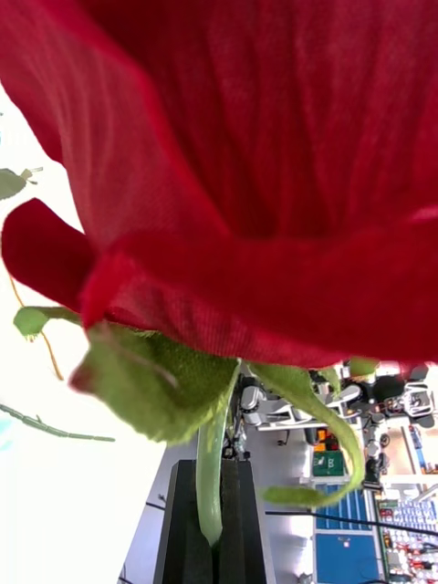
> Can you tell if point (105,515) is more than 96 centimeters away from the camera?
No
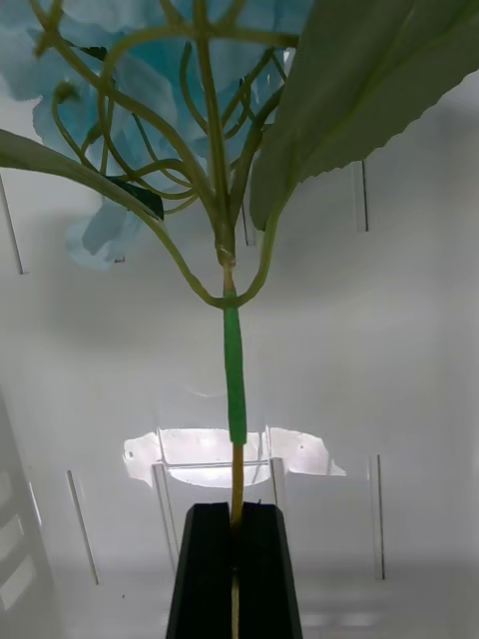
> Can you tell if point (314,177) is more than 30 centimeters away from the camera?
No
